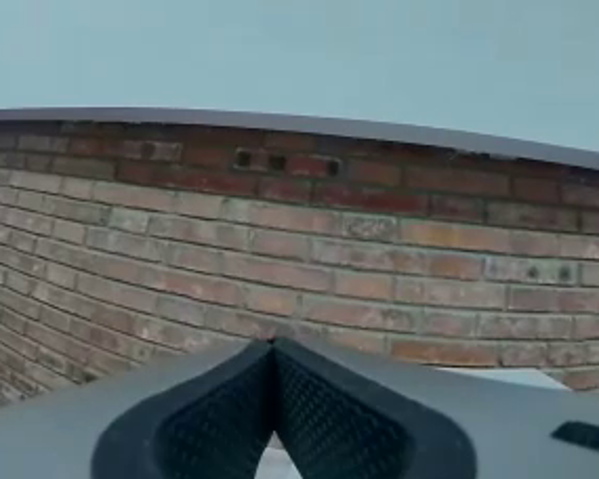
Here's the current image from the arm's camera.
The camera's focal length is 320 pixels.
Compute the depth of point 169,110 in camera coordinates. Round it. Around 56 centimetres.
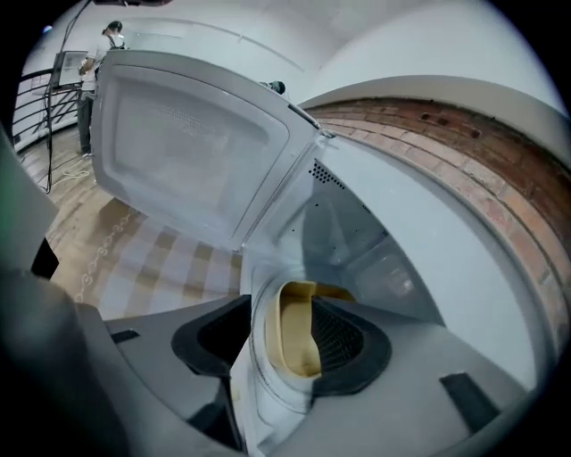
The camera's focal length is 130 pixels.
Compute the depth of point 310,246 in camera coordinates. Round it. Around 28 centimetres.
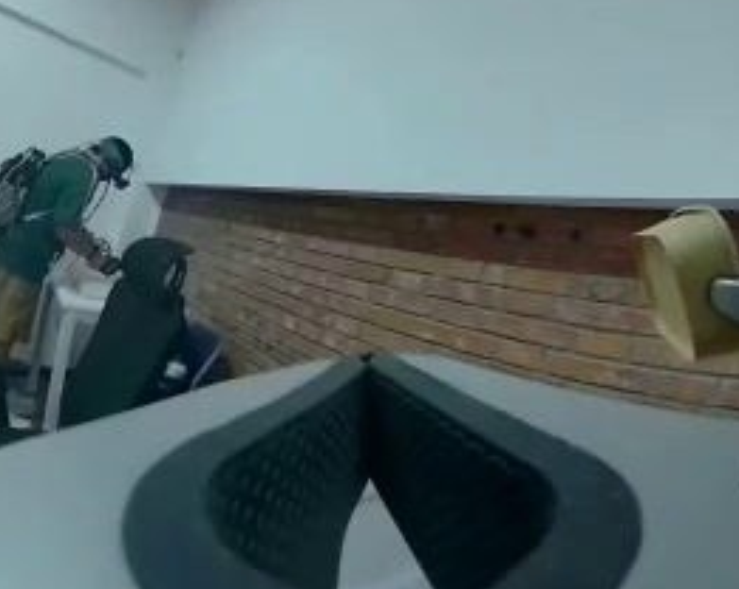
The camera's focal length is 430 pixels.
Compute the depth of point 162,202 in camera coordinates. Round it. Around 264 centimetres.
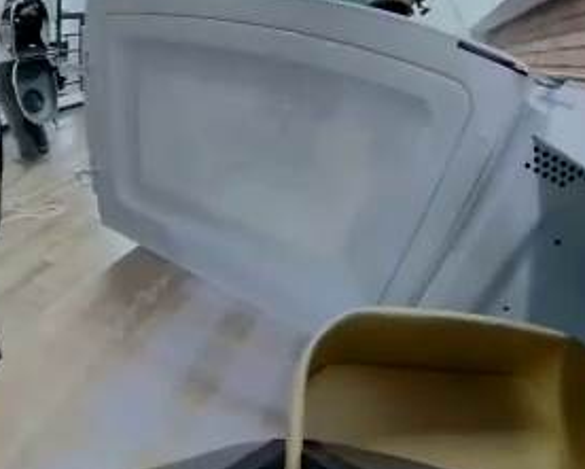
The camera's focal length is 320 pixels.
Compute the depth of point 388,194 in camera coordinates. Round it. Around 20 centimetres.
